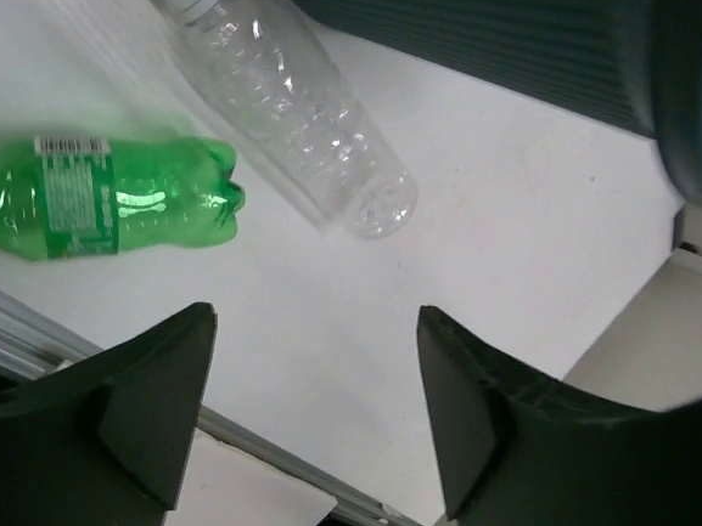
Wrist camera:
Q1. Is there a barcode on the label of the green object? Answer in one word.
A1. Yes

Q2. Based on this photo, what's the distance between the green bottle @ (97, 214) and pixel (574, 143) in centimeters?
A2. Somewhere around 50.0 cm.

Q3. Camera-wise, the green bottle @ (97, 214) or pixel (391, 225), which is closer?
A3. The green bottle @ (97, 214) sits closer.

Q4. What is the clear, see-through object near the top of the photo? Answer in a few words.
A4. a plastic bottle

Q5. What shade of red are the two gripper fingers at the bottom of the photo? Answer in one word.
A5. Black

